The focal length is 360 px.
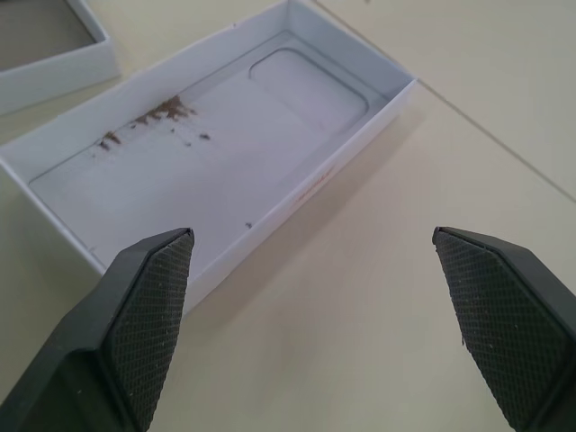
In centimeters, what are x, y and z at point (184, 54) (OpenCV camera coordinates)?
(-5.9, -9.6, 21.1)

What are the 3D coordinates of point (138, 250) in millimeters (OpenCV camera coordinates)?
(-32, 8, 77)

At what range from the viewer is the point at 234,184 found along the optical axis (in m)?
0.196

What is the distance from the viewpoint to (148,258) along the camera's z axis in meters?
0.074

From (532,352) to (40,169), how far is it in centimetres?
21.1

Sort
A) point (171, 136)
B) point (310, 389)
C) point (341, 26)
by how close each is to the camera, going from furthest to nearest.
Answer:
point (341, 26)
point (171, 136)
point (310, 389)

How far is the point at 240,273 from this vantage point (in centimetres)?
17.0

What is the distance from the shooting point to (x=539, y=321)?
0.061 metres

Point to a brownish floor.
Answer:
(49, 54)

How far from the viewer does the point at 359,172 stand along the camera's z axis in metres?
0.213

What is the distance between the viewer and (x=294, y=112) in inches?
9.05

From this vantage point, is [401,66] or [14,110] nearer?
[14,110]

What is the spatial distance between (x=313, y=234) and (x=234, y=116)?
0.303 feet

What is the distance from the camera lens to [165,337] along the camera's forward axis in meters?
0.076

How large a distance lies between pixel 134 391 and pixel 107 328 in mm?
14

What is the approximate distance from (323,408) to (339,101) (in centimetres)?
18.3

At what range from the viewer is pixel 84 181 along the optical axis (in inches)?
7.18

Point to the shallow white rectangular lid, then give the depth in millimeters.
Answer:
(217, 153), 206 millimeters

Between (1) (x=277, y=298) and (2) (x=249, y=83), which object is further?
(2) (x=249, y=83)
